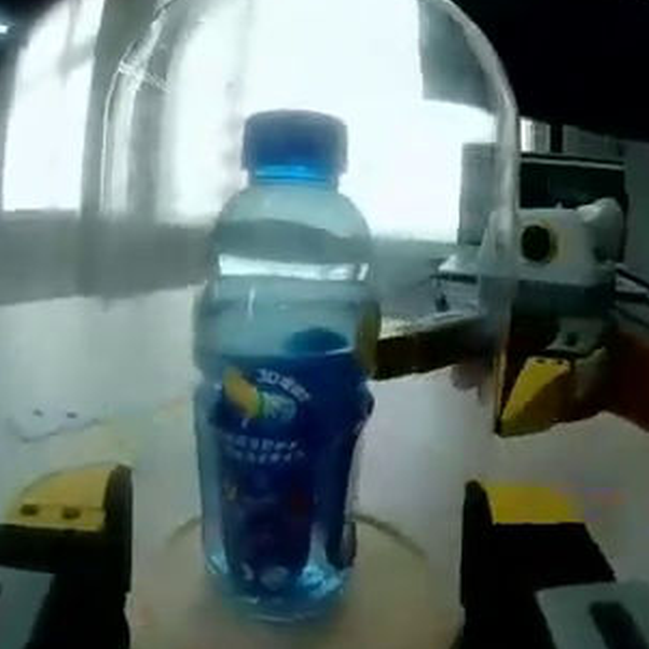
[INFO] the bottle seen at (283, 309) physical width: 2.3 inches
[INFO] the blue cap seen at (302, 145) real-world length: 1.4 inches
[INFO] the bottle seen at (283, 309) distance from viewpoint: 5.6 inches
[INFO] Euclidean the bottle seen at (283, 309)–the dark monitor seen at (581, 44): 40.8 inches
